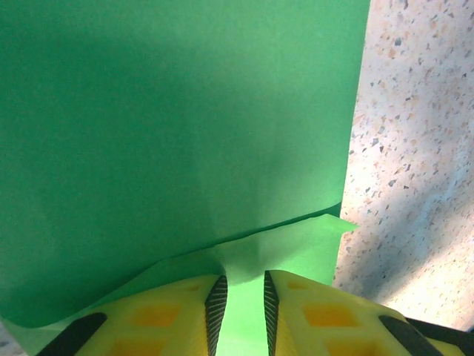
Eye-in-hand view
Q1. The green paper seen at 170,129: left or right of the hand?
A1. Left, no doubt.

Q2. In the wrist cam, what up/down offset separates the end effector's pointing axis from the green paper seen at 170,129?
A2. Approximately 2.1 in up.

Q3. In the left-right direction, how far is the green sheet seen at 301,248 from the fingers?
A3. Should be 0.9 in to the right.

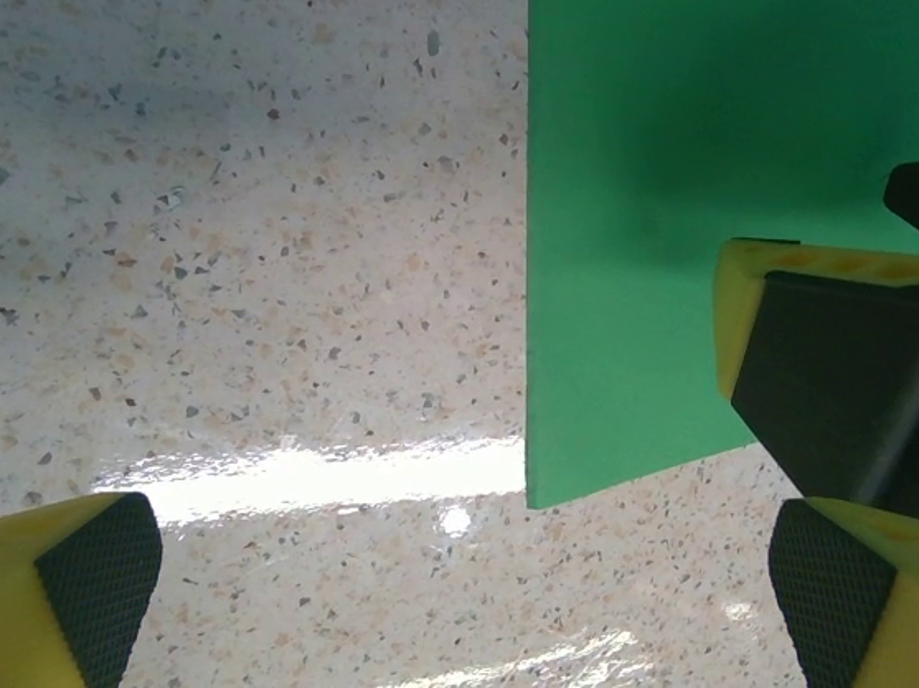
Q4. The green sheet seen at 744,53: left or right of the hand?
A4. Right, no doubt.

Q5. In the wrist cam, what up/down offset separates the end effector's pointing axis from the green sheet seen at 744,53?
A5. Approximately 2.0 in up.

